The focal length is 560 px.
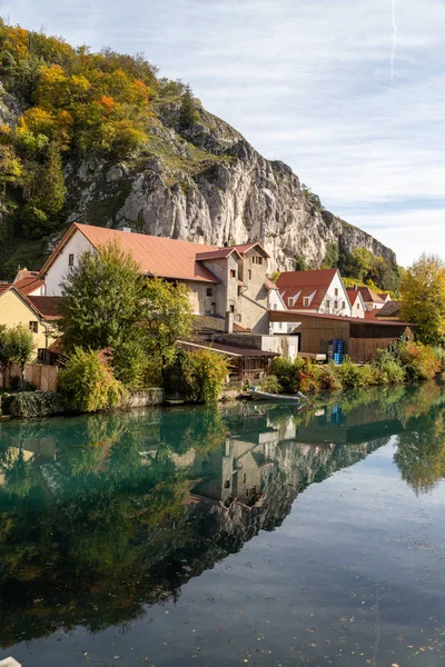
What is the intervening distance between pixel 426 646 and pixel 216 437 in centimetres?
1702

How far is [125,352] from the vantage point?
3081 cm

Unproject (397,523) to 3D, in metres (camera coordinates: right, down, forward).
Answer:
(4.75, 5.14, 15.07)

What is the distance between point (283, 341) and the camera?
140 feet

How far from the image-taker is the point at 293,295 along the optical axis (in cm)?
7312

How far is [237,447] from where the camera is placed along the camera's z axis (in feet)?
79.0

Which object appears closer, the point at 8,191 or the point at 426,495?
the point at 426,495

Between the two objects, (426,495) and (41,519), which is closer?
(41,519)

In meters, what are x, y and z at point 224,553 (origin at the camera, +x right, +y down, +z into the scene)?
(0.04, 5.07, 12.84)

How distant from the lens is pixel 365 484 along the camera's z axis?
18.9 meters

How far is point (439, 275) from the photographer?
57.8 meters

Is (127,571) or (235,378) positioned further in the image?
(235,378)

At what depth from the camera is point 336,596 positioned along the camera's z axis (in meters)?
10.9

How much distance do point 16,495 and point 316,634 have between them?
10.9 meters

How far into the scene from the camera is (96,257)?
31.5 meters

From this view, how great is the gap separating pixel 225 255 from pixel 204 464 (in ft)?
92.5

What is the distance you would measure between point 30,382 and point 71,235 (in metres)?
17.5

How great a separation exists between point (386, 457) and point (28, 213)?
2540 inches

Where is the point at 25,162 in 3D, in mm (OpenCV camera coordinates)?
(-28058, -24264, 79000)

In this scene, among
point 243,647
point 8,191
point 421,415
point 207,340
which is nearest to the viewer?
point 243,647

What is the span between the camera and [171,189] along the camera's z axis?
7562 centimetres

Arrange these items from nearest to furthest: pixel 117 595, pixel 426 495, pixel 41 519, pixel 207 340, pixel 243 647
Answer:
pixel 243 647, pixel 117 595, pixel 41 519, pixel 426 495, pixel 207 340

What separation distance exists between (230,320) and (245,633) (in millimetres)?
35437
